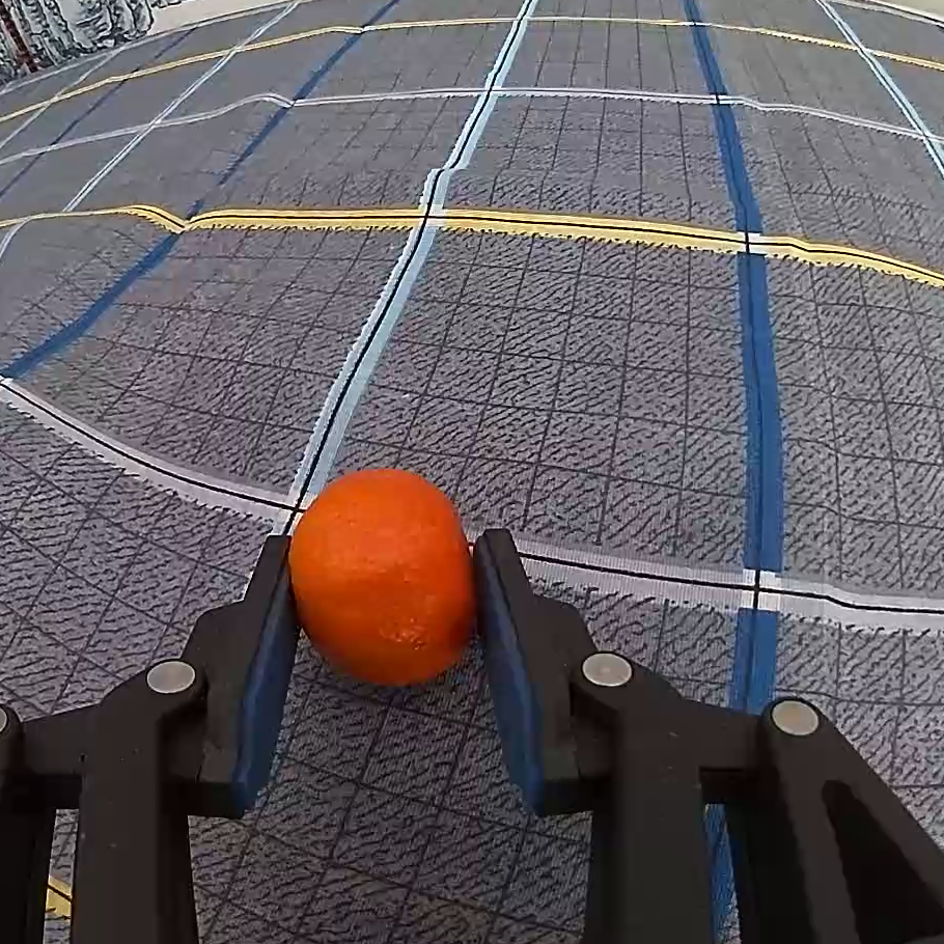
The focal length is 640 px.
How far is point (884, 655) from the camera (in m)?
0.09
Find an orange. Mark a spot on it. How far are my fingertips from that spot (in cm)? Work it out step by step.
Where the fingertips would meet: pixel (395, 566), depth ≈ 12.9 cm
Orange: pixel (380, 550), depth ≈ 9.9 cm
Forward = object depth - fingertip depth = 9.9 - 12.9 = -3.0 cm
Right of the fingertips ≈ -0.3 cm
Down from the fingertips ≈ -1.1 cm
Straight-line distance = √(forward² + right² + down²) = √((-3.0)² + (-0.3)² + (-1.1)²) = 3.2 cm
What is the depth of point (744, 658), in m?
0.10
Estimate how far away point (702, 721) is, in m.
0.07
